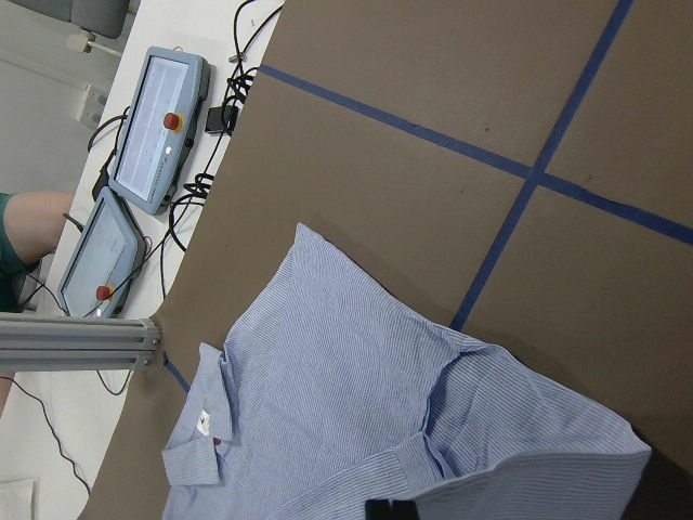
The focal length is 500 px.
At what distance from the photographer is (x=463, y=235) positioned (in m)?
0.42

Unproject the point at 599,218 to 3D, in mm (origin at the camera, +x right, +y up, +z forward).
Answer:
(176, 28, 351)

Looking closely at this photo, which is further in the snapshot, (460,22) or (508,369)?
(460,22)

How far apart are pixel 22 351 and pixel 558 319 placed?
567mm

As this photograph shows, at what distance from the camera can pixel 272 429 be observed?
0.52 m

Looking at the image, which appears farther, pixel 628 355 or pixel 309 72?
pixel 309 72

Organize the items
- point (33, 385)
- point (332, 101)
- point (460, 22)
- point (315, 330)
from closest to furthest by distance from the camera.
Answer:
point (460, 22) → point (315, 330) → point (332, 101) → point (33, 385)

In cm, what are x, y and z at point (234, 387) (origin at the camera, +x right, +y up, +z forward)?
(-13.0, -14.7, 57.2)

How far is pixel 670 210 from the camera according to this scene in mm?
323

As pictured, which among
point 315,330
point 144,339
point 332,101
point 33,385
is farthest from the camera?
point 33,385

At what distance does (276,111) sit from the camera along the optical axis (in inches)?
23.79

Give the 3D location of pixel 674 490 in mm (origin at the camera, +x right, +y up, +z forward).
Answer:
(197, -140, 300)

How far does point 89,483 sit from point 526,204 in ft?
3.31

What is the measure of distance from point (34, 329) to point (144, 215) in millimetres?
452

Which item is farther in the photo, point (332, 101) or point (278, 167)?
point (278, 167)

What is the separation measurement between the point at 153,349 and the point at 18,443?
85.5cm

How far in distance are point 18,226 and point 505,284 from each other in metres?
1.33

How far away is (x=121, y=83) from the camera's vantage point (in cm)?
113.8

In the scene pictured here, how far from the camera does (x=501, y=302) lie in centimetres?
38.9

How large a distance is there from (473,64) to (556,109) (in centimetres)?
9.1

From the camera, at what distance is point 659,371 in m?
0.31

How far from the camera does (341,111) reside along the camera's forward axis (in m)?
0.53

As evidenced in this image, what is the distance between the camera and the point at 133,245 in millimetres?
938
